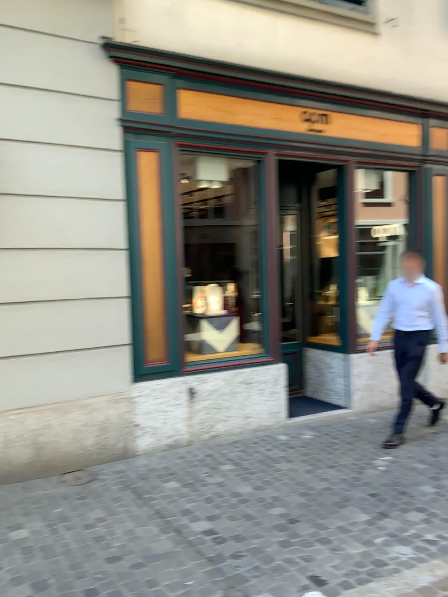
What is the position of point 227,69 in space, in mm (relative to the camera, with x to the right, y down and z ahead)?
(30, -2070, 4814)

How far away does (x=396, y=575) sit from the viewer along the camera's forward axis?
2770 millimetres

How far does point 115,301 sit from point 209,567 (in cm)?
229

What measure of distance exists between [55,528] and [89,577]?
627 millimetres

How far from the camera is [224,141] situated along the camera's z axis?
4929 millimetres

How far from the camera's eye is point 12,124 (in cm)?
397

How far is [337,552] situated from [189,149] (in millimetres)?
3490

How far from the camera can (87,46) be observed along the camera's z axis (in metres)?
4.27

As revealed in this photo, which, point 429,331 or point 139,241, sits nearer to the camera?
point 139,241

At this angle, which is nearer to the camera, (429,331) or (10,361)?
(10,361)

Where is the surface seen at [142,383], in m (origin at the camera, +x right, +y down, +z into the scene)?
(-0.70, 0.73, 4.61)

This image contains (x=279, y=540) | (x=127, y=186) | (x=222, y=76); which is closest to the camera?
(x=279, y=540)

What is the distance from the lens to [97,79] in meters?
4.32

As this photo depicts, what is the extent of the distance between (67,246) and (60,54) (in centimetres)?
149

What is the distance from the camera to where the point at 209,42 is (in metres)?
4.84

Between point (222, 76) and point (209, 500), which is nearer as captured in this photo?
point (209, 500)

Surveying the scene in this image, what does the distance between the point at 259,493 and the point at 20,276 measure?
7.80 feet

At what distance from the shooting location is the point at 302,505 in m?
3.57

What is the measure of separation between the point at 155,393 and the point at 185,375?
1.09ft

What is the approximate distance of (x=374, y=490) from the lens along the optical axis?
3809 millimetres

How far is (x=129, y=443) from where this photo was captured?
178 inches

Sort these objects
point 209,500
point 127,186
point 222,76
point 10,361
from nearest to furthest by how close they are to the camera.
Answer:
point 209,500 → point 10,361 → point 127,186 → point 222,76

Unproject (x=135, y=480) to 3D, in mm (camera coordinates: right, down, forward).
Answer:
(-669, 1370, 4015)
